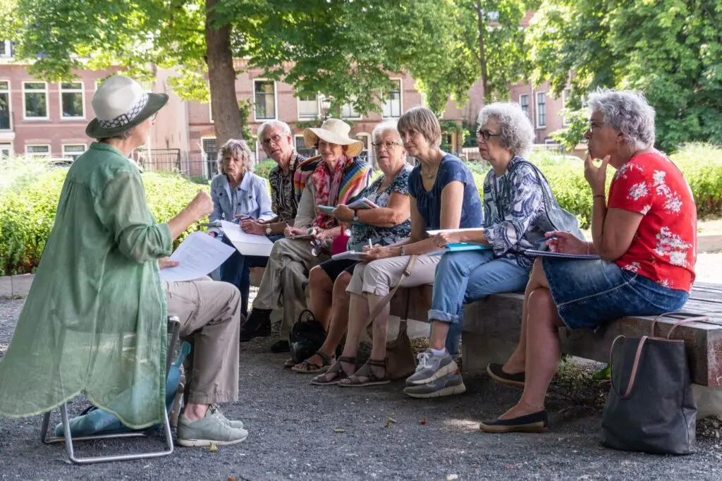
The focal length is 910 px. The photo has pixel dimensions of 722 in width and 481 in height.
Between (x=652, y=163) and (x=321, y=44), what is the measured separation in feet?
45.3

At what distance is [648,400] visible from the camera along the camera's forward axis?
11.8ft

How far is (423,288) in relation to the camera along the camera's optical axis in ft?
17.7

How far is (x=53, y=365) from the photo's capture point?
363 centimetres

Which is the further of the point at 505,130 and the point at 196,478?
the point at 505,130

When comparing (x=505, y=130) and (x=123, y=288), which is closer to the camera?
(x=123, y=288)

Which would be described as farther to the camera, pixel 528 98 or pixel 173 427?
pixel 528 98

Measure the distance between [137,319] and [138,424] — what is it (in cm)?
42

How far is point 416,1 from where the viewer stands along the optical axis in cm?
1720

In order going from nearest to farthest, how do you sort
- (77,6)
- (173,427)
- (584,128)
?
(173,427) < (77,6) < (584,128)

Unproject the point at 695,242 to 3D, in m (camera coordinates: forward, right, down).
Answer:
(3.87, 1.42, 0.01)

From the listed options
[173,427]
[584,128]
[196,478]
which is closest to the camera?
[196,478]

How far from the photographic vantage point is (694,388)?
4055 mm

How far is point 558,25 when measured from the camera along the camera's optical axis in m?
28.6

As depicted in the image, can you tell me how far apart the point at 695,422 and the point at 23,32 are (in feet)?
51.9

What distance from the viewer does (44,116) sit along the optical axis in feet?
148

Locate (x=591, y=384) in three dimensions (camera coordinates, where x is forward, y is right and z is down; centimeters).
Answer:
(505, 128, 80)

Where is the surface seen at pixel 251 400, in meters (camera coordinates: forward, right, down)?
(5.11, -0.62, 0.90)

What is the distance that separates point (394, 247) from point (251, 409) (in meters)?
1.31

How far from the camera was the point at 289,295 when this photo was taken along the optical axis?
6.46 metres

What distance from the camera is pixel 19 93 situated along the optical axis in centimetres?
4488

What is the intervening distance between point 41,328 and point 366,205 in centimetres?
256

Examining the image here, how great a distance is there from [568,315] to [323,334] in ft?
7.58
